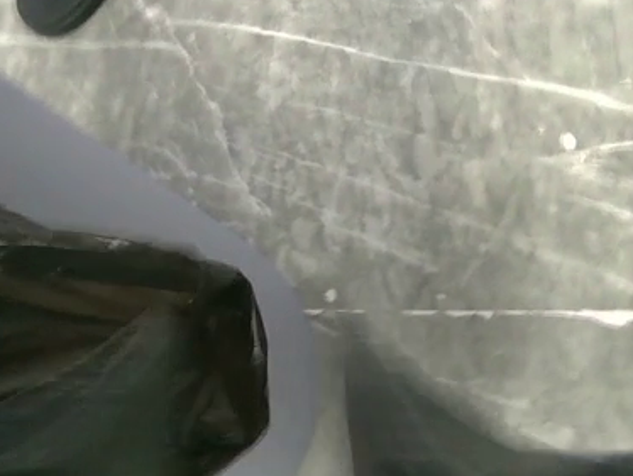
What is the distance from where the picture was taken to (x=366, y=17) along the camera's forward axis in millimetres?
408

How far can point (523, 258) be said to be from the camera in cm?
32.1

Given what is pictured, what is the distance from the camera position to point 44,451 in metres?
0.07

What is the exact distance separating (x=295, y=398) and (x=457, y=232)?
0.12 m

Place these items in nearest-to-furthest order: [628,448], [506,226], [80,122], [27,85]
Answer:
1. [628,448]
2. [506,226]
3. [80,122]
4. [27,85]

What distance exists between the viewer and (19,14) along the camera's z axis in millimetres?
575

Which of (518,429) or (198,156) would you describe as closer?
(518,429)

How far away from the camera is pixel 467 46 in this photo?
37.0 centimetres

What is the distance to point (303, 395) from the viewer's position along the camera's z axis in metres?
0.35

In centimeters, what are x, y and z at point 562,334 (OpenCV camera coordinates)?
(11.1, 4.4, 30.3)

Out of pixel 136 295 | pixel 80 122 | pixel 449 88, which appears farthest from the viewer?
pixel 80 122

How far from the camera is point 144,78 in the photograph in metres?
0.49

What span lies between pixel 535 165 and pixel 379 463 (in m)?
0.28

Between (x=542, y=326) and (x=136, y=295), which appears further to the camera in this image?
(x=542, y=326)

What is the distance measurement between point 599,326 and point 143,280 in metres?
0.23

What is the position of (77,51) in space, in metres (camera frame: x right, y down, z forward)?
(-0.197, -0.153, 0.538)

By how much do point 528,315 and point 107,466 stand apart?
26.4 cm

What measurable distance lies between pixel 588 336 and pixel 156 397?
0.795ft

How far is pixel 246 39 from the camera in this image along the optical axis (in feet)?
1.48

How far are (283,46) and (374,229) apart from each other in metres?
0.15

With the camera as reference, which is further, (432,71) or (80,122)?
(80,122)

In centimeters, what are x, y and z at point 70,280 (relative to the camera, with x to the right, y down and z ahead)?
(-5.2, 0.9, 13.7)

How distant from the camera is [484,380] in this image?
313 millimetres
